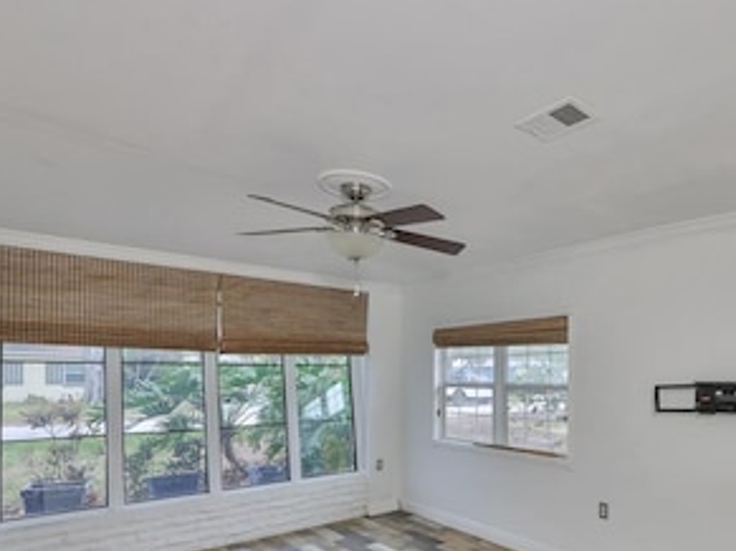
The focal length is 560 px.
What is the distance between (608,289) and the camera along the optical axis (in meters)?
3.72

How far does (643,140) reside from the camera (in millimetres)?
2205

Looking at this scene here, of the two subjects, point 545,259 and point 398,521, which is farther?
point 398,521

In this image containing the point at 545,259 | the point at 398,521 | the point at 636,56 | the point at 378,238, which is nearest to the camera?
the point at 636,56

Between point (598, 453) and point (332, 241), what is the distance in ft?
7.76

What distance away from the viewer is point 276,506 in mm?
5165

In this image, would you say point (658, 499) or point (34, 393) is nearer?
point (658, 499)

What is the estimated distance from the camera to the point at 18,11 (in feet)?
6.35

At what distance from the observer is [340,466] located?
566 cm

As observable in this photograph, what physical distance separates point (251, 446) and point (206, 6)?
424 centimetres

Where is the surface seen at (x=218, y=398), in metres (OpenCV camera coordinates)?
(-1.19, 1.11, 5.22)

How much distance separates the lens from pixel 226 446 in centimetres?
521

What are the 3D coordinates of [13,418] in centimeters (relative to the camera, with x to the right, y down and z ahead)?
(-242, 110, 471)

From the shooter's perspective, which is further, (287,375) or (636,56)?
(287,375)

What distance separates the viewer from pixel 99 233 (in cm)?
456

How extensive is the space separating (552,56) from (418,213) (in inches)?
33.7

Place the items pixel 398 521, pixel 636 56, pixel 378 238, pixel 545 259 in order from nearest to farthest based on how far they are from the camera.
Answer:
pixel 636 56, pixel 378 238, pixel 545 259, pixel 398 521

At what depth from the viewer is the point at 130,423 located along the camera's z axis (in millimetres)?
4957

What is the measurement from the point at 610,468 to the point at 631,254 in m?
1.52

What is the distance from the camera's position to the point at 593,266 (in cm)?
387

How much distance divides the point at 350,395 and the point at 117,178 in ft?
10.7

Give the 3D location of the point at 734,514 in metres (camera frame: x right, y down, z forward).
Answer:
(2.13, 1.38, 2.68)

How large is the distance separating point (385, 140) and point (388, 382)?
383cm
